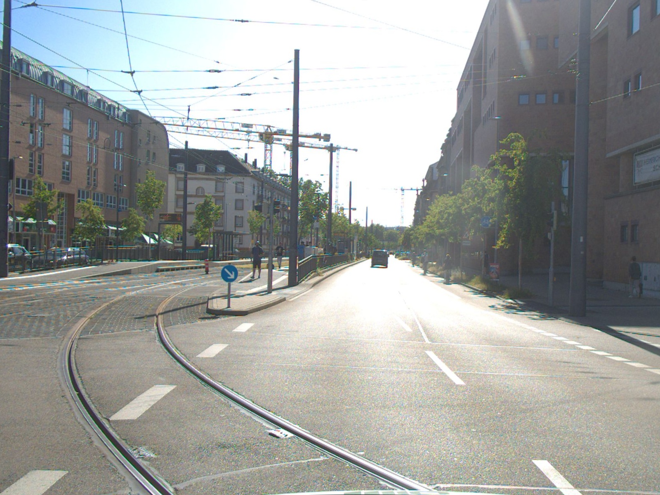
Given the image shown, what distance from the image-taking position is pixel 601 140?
3631 centimetres

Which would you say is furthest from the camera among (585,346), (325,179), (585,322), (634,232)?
(325,179)

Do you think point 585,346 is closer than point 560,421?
No

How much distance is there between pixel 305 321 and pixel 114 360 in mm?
6436

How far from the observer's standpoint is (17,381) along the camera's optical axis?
8198mm

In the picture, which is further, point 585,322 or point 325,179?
point 325,179

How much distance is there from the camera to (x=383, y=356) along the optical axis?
1077 centimetres

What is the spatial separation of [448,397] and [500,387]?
1.12 m

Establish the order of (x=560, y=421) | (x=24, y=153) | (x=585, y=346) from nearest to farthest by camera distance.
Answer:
(x=560, y=421)
(x=585, y=346)
(x=24, y=153)

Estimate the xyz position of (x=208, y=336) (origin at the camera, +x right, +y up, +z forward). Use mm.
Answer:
(-2308, -1610, 12806)

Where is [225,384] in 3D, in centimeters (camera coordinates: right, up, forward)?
(-126, -157, 810)

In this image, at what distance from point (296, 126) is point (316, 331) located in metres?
16.5

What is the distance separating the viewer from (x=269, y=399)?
7.29m

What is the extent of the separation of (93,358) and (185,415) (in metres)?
4.19

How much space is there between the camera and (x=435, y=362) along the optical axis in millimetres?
10163

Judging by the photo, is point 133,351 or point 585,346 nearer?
point 133,351

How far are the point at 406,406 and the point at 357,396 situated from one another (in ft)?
2.10

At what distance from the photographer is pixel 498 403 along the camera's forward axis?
7.29 m

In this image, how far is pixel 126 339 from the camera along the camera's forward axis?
476 inches

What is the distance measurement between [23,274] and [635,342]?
28.0 metres

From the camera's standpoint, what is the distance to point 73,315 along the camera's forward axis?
16335 millimetres

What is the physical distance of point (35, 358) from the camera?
32.4 ft

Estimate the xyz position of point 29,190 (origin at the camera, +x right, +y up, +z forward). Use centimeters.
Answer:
(-3042, 551, 6909)
